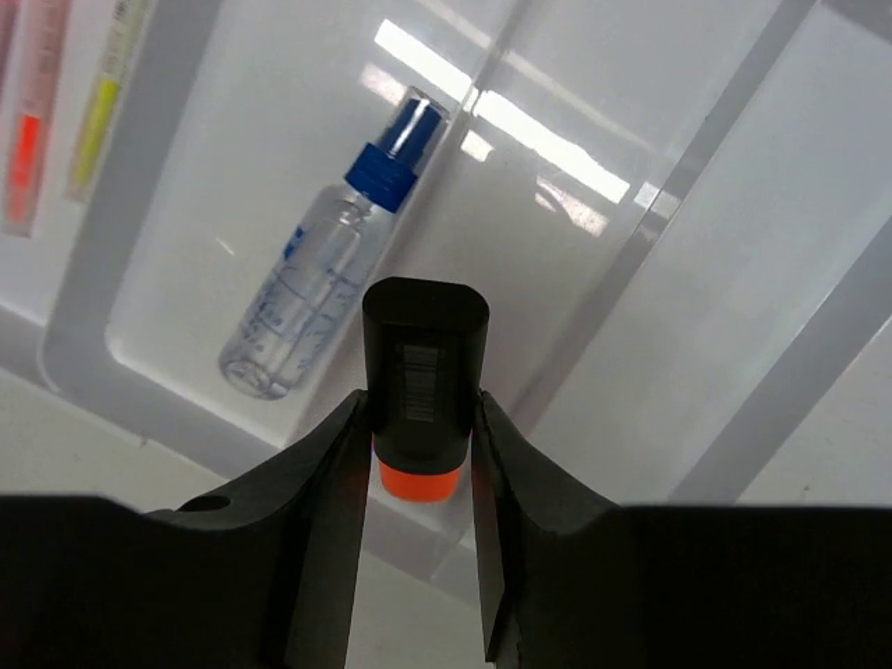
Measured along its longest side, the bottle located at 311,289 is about 13 centimeters.
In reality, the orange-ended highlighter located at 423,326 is 3 centimeters wide.
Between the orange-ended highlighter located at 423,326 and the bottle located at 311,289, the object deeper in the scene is the bottle.
